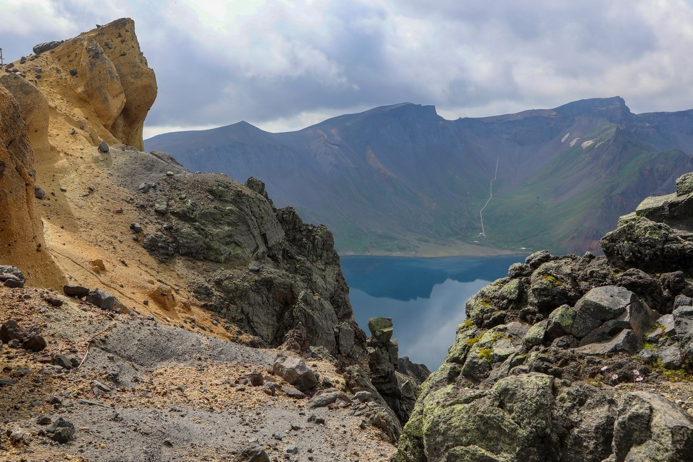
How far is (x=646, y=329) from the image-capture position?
10356 millimetres

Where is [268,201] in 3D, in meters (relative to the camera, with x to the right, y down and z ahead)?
(-6.21, -2.35, 45.08)

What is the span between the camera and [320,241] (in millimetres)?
46014

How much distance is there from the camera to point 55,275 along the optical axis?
2223cm

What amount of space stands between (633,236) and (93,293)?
59.6ft

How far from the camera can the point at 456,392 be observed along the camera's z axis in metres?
10.7

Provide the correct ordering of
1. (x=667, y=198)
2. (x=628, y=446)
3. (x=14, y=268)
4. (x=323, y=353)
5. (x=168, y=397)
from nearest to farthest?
1. (x=628, y=446)
2. (x=667, y=198)
3. (x=168, y=397)
4. (x=14, y=268)
5. (x=323, y=353)

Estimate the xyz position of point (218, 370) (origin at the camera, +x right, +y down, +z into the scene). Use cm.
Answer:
(-444, 484, 1975)

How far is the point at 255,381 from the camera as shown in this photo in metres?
19.1

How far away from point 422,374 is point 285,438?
4219cm

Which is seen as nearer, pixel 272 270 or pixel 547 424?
pixel 547 424

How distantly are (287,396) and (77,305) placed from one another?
25.7 feet

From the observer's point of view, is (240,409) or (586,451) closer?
(586,451)

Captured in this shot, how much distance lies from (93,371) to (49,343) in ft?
5.11

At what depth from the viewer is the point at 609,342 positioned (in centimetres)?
1022

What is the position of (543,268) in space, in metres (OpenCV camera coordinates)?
(4.49, 0.86, 13.01)

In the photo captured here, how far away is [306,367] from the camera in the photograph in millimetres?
21013

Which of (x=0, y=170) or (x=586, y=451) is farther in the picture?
(x=0, y=170)

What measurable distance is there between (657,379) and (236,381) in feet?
43.6

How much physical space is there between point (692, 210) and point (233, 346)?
1704cm

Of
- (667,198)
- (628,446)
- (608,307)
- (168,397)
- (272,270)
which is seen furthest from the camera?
(272,270)

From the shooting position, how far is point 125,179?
39875 mm

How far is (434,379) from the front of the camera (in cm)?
1236
